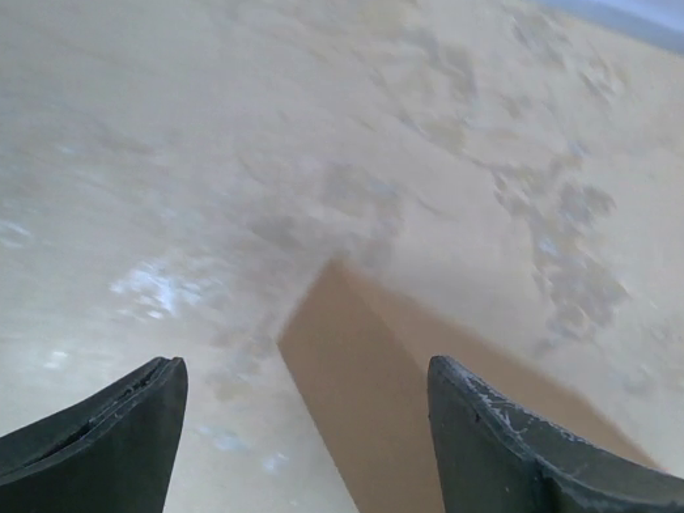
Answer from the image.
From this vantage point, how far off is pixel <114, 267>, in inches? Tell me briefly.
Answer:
From the lens, pixel <114, 267> is about 15.8 in away.
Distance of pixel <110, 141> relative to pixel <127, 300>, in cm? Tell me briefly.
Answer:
Between pixel <127, 300> and pixel <110, 141>, the distance is 12.0 cm.
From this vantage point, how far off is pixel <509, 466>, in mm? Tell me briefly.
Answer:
Looking through the camera, pixel <509, 466> is about 82 mm away.
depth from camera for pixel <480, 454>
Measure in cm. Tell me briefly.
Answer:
The camera sees pixel <480, 454> at a depth of 9.7 cm.
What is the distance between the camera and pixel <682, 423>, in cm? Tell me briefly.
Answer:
Pixel <682, 423> is at a depth of 50.7 cm.
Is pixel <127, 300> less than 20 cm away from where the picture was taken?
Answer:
no
